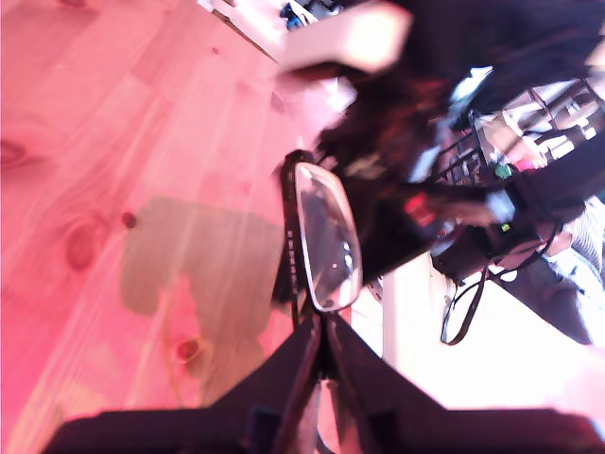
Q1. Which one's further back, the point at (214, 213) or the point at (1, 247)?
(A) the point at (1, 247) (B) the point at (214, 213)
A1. B

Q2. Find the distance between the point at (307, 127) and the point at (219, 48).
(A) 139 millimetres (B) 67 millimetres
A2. A

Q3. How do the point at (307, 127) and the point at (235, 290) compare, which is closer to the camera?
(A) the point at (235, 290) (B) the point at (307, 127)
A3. A

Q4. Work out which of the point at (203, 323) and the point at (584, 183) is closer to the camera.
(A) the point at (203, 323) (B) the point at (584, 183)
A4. A

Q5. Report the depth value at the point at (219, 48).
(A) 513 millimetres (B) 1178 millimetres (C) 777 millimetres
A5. A

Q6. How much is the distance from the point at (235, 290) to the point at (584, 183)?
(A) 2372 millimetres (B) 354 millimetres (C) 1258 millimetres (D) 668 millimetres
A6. B

